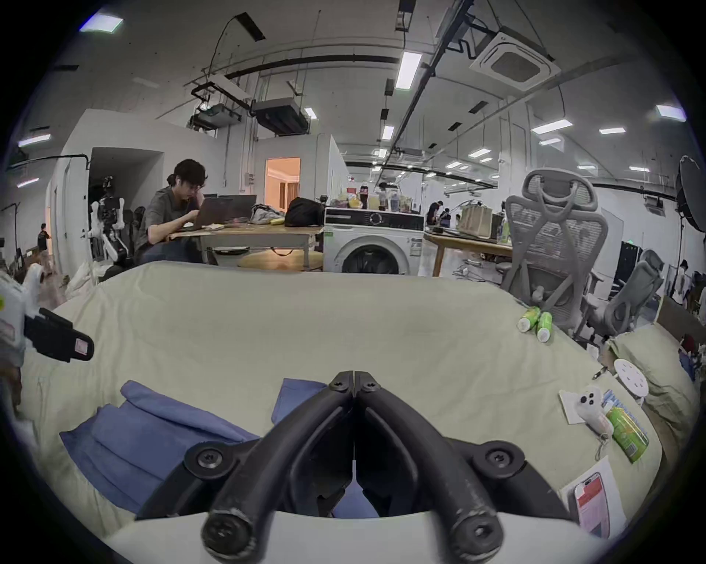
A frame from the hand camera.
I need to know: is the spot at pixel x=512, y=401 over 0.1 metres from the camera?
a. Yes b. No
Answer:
a
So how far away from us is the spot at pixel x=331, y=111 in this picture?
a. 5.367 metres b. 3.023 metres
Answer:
a
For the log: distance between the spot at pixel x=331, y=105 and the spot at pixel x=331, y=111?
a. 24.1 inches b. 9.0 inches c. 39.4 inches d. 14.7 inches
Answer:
b
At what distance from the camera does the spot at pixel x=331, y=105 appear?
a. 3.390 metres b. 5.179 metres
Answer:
b
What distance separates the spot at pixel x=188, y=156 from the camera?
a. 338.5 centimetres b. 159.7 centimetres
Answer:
a
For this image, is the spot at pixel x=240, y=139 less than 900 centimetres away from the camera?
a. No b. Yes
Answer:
b
